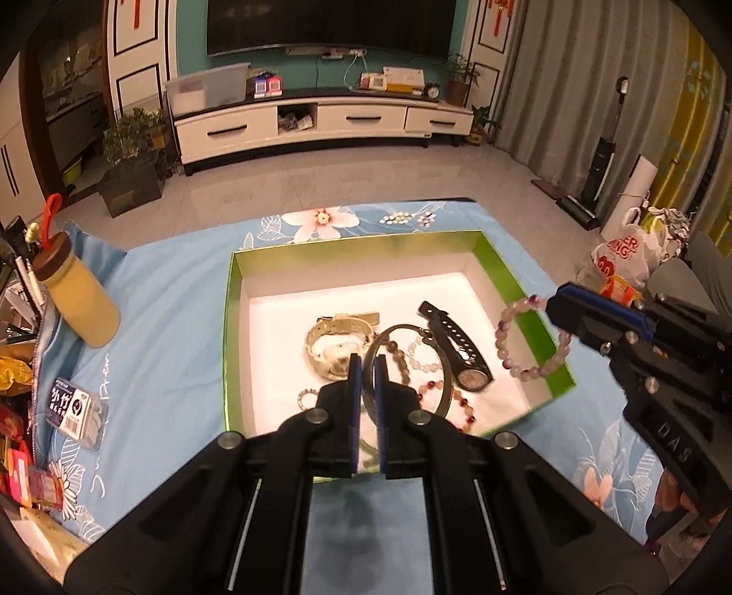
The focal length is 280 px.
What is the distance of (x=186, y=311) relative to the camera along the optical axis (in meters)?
0.279

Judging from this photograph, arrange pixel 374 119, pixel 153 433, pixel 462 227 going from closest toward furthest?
pixel 153 433, pixel 462 227, pixel 374 119

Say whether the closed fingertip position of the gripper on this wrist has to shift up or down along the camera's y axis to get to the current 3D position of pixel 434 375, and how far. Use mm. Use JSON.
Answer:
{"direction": "down", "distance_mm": 50}

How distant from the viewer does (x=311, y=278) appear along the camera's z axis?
29.7cm

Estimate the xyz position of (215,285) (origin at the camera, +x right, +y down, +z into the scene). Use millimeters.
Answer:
(-185, -6, 310)

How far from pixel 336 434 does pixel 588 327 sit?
0.375 ft

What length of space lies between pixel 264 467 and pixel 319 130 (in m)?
1.791

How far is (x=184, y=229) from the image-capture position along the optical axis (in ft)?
3.499

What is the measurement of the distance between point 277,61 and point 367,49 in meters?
0.603

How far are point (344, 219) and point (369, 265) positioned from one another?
14.2 cm

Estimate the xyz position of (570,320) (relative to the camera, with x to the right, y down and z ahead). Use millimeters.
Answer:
(100, 15, 110)

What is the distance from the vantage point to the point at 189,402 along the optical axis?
0.702 feet

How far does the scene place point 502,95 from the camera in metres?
1.882

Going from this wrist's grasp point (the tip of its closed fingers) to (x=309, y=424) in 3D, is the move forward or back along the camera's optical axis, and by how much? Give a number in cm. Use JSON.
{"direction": "back", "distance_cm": 5.4}

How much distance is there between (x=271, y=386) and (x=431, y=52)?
2.268m

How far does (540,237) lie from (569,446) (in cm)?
137.5

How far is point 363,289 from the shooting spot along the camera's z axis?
1.060ft

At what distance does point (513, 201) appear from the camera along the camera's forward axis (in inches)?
60.04

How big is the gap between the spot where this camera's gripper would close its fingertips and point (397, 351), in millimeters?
143

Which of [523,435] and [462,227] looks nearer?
[523,435]

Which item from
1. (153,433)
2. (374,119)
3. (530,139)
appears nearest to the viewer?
(153,433)

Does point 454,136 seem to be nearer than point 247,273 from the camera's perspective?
No

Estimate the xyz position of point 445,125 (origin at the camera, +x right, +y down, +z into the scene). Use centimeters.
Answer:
(58.9, -121.0, 175.9)

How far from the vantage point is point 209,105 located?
1.124m

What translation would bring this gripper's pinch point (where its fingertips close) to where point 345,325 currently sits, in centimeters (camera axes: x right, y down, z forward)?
(-2.0, 0.0, 14.3)

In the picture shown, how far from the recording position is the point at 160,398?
20.9 cm

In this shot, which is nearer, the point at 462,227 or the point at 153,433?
the point at 153,433
